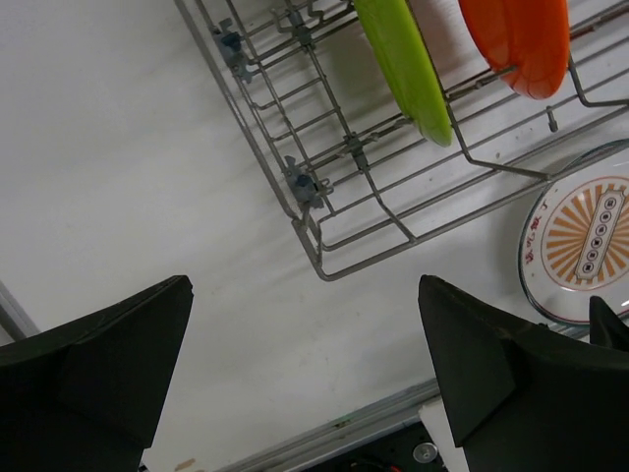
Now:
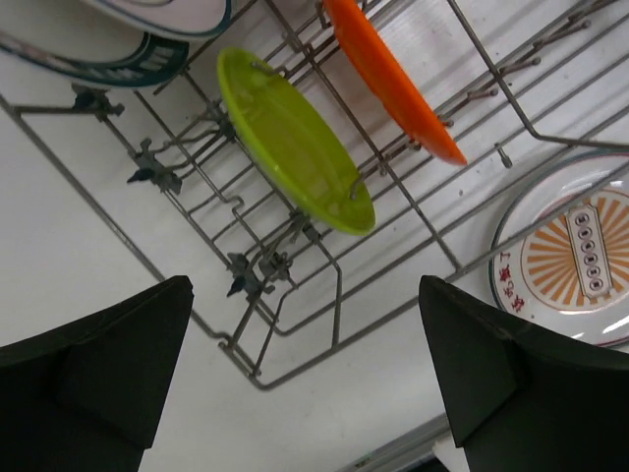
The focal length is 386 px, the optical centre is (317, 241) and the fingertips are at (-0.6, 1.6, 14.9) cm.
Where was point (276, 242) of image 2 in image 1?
[325, 162]
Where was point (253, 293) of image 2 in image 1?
[303, 203]
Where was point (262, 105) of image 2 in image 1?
out of view
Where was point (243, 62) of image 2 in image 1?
out of view
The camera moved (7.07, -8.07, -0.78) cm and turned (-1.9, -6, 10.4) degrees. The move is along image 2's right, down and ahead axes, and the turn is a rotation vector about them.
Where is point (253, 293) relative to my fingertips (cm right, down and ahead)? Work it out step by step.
Same point in image 1: (303, 203)
Lens distortion: small
Corrected for the turn = (303, 203) rotated by (1.9, 6, -10.4) degrees = (335, 190)
Disparity in y = 190 − 293 = -103 px
Pixels from centre = 190 − 241 = -51 px
Depth = (focal length × move down − pixels from centre × move ahead) / disparity = (386 × (-8.07) − (-51) × (-0.78)) / (-103) = (-3115.02 − 39.78) / (-103) = -3154.8 / (-103) = 30.6 cm
Right of the camera = (x − centre x) × depth / focal length = (253 − 317) × 30.6 / 386 = -5.1 cm
Down from the camera = (y − centre y) × depth / focal length = (293 − 241) × 30.6 / 386 = 4.1 cm
From the fingertips = (right, down, depth) − fingertips = (-5.1, 4.1, 30.6) − (-0.6, 1.6, 14.9) = (-4.5, 2.5, 15.7) cm
Is that point where the fingertips would close? no
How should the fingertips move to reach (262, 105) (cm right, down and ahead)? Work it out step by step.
Same point in image 1: out of view, so can't triangulate
Depth by eye ≈ 24.8 cm
Right of the camera = (x − centre x) × depth / focal length = (262 − 317) × 24.8 / 386 = -3.5 cm
Down from the camera = (y − centre y) × depth / focal length = (105 − 241) × 24.8 / 386 = -8.7 cm
From the fingertips = (right, down, depth) − fingertips = (-3.5, -8.7, 24.8) − (-0.6, 1.6, 14.9) = (-2.9, -10.3, 9.9) cm
Is that point where the fingertips would close? no
